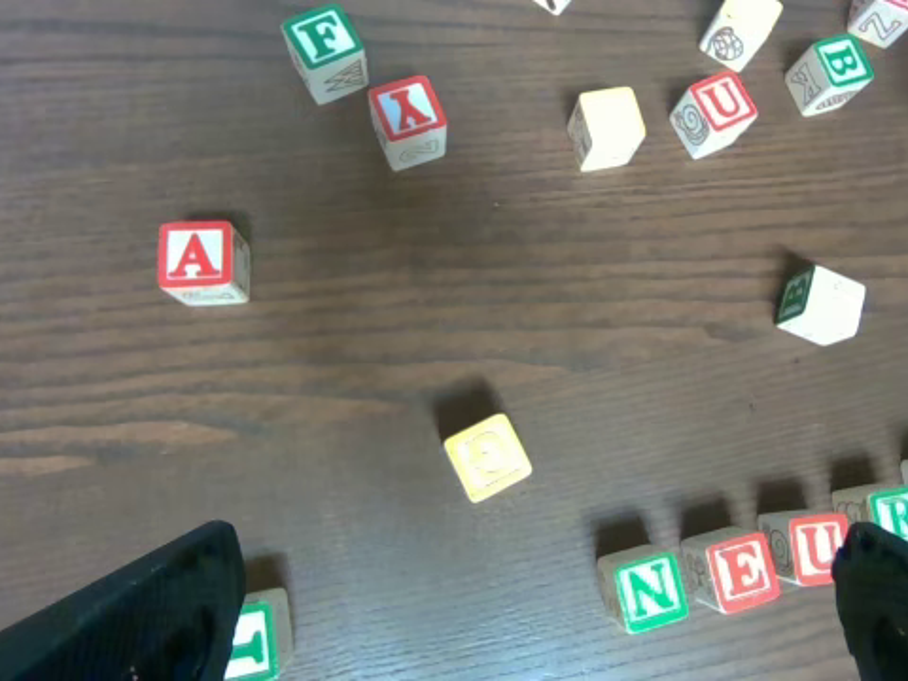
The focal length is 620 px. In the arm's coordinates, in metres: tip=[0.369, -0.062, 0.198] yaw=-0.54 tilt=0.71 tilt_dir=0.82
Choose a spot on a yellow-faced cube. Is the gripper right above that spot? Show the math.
Yellow-faced cube: pixel (488, 460)
Where the gripper would land: (453, 512)
Error right in the image ≈ 0.013 m
Error up in the image ≈ 0.023 m
Image right, in the arm's axes = (cos(yaw), sin(yaw)) = (cos(-0.54), sin(-0.54)) = (0.858, -0.514)
Image up, in the arm's axes = (-sin(yaw), cos(yaw)) = (0.514, 0.858)
Move = error right × image right + error up × image up = 0.013 × (0.858, -0.514) + 0.023 × (0.514, 0.858) = (0.023, 0.013) m
New position = tip + move = (0.369, -0.062) + (0.023, 0.013) = (0.392, -0.049) m
Length of the move = √(0.023² + 0.013²) = 0.026 m
Lined up (within 0.02 m)? 0.026 ≥ 0.02, so no
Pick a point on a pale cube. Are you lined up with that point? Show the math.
Pale cube: pixel (712, 116)
Where the gripper would land: (453, 512)
Error right in the image ≈ 0.128 m
Error up in the image ≈ 0.204 m
Image right, in the arm's axes = (cos(yaw), sin(yaw)) = (cos(-0.54), sin(-0.54)) = (0.858, -0.514)
Image up, in the arm's axes = (-sin(yaw), cos(yaw)) = (0.514, 0.858)
Move = error right × image right + error up × image up = 0.128 × (0.858, -0.514) + 0.204 × (0.514, 0.858) = (0.215, 0.109) m
New position = tip + move = (0.369, -0.062) + (0.215, 0.109) = (0.584, 0.047) m
Length of the move = √(0.215² + 0.109²) = 0.241 m
Lined up (within 0.02 m)? 0.241 ≥ 0.02, so no
